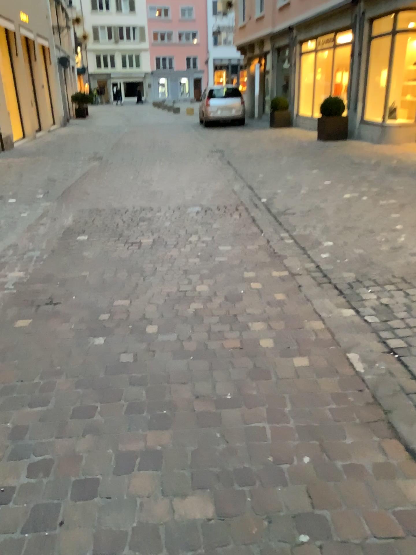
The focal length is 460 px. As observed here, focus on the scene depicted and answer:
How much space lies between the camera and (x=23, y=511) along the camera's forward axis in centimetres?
151

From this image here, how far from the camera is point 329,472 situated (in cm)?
164

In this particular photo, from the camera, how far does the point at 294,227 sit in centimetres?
476

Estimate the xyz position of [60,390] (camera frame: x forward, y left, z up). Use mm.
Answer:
(2162, 693, -562)

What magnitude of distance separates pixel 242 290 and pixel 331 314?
0.66 metres

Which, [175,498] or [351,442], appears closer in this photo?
[175,498]

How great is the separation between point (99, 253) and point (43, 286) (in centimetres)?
77

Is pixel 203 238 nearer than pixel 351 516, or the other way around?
pixel 351 516

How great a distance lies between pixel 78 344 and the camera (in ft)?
8.41

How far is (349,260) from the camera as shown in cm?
376

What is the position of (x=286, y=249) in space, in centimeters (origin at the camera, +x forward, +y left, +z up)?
(410, -71, 20)

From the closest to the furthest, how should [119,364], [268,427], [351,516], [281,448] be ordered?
1. [351,516]
2. [281,448]
3. [268,427]
4. [119,364]

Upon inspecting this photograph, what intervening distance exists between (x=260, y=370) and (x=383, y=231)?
2.73 meters

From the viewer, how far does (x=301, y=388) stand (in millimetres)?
2133

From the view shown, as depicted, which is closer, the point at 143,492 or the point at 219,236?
the point at 143,492

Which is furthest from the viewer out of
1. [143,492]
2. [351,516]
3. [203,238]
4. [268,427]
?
[203,238]

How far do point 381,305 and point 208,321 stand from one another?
1120 mm

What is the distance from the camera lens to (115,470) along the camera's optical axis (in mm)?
1664

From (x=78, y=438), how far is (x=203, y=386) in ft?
2.01

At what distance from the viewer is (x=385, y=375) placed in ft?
7.25

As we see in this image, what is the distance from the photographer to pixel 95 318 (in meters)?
2.86

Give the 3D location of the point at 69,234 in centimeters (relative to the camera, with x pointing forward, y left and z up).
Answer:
(475, 143, 39)

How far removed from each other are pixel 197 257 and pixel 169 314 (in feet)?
3.65
